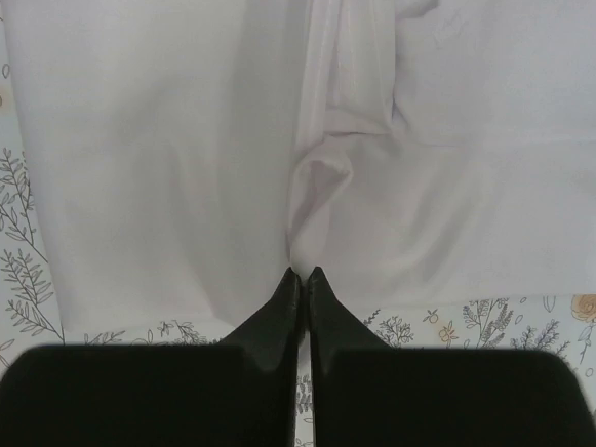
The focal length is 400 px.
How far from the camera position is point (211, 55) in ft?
0.583

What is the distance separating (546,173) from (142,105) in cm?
21.7

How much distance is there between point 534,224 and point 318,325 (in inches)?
7.80

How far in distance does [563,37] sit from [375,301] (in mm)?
174

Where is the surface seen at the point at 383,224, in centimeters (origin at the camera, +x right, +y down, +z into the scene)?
(4.6, 0.0, 21.8)

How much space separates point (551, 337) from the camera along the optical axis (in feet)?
0.839

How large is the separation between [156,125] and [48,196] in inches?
2.28

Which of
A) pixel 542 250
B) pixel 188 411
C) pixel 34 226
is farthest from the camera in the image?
pixel 542 250

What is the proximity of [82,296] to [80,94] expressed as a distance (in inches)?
3.77

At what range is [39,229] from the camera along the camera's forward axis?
0.202 meters

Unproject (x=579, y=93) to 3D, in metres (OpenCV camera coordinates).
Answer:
(0.155, -0.072, 0.216)

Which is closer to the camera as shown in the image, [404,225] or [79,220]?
[79,220]

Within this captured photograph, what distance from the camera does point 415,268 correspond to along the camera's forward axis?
229 mm

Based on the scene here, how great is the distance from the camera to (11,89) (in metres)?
0.184

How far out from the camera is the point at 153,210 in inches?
7.59

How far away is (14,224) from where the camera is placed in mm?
200

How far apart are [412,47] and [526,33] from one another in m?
0.066

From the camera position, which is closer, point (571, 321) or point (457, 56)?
point (457, 56)

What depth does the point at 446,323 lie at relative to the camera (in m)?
0.243

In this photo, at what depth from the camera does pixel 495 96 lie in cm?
21.0

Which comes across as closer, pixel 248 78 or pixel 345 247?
pixel 248 78

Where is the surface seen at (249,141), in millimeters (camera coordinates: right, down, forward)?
(-22, -38, 188)

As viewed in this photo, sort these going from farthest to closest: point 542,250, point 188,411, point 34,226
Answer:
point 542,250 > point 34,226 > point 188,411
